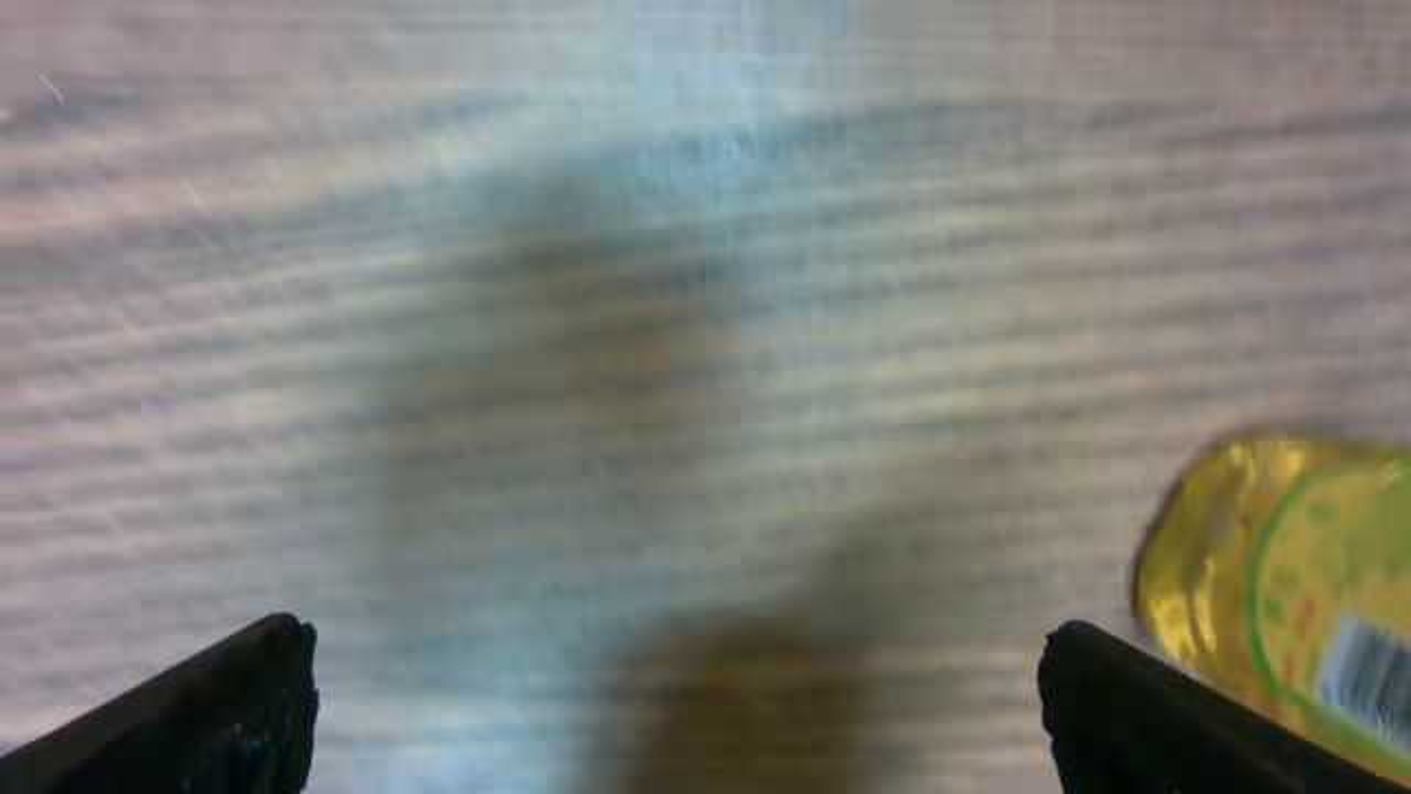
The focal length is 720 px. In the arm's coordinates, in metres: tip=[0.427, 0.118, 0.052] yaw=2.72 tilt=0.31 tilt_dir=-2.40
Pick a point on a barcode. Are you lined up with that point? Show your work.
Barcode: at (1363, 680)
Where the gripper would land: (666, 520)
Gap right in the image ≈ 0.111 m
Gap up in the image ≈ -0.015 m
Image right, in the arm's axes = (cos(yaw), sin(yaw)) = (cos(2.72), sin(2.72)) = (-0.912, 0.409)
Image up, in the arm's axes = (-sin(yaw), cos(yaw)) = (-0.409, -0.912)
Move = gap right * image right + gap up * image up = 0.111 * (-0.912, 0.409) + (-0.015) * (-0.409, -0.912) = (-0.095, 0.059) m
Target = tip + move = (0.427, 0.118) + (-0.095, 0.059) = (0.332, 0.177) m
Distance to move = sqrt((-0.095)^2 + 0.059^2) = 0.112 m
Lined up (within 0.02 m)? 0.112 >= 0.02, so no
